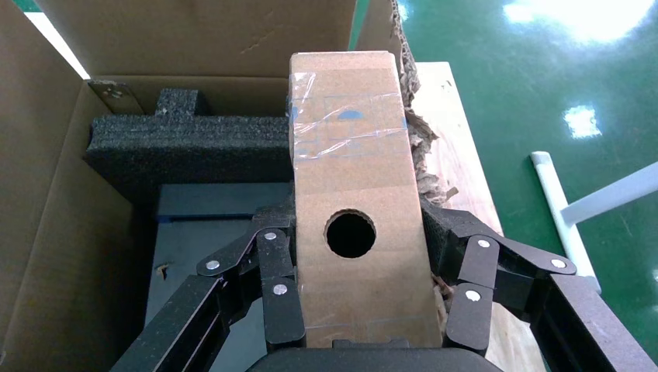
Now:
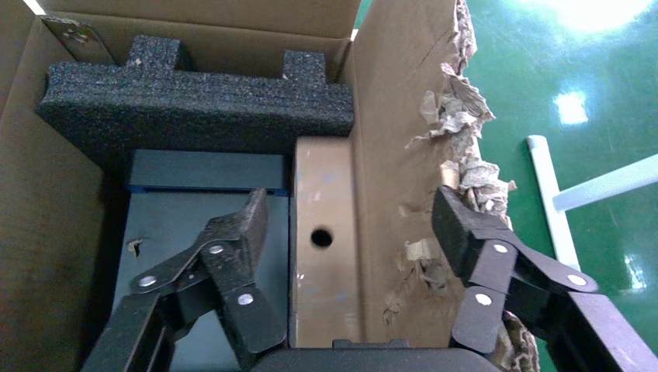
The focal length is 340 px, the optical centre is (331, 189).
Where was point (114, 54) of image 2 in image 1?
[144, 106]
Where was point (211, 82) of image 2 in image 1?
[225, 123]
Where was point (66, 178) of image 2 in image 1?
[104, 212]
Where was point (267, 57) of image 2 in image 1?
[272, 99]
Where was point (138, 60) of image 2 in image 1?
[164, 109]
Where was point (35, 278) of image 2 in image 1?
[80, 299]
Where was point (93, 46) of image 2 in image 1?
[127, 101]
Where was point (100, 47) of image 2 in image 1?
[132, 101]
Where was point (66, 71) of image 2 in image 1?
[107, 123]
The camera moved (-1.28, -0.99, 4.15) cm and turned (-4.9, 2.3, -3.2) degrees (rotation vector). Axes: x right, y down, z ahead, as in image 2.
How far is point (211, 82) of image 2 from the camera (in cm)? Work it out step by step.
Same point in image 1: (225, 123)
Lens distortion: small
Without the rotation = (225, 123) rotated by (4.9, -2.3, 3.2) degrees = (212, 85)
Parallax in y = 85 - 82 = 3 px, too small to triangulate
Depth ≈ 30.5 cm
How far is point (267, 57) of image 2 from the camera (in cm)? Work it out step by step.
Same point in image 1: (272, 99)
Lens distortion: small
Without the rotation = (272, 99) rotated by (4.9, -2.3, 3.2) degrees = (262, 63)
Parallax in y = 63 - 57 = 6 px, too small to triangulate
Depth ≈ 35.3 cm
